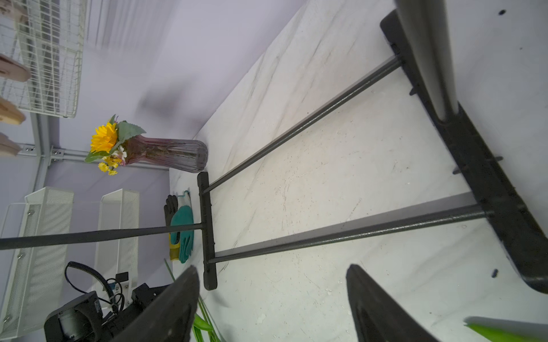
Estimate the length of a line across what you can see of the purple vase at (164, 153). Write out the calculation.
Actual size ~ 7.4 cm
Edges: (163, 165), (167, 139)
Size in the image = sqrt((167 - 163)**2 + (165 - 139)**2) = 26 px
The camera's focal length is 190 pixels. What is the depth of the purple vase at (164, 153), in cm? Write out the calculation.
Distance = focal length * actual size / size in the image = 190 * 7.4 / 26 = 54.1 cm
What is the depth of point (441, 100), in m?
0.160
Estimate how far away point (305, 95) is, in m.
0.373
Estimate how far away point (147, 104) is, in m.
0.584
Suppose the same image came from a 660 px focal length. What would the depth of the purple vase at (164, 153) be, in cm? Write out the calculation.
Distance = focal length * actual size / size in the image = 660 * 7.4 / 26 = 187.8 cm
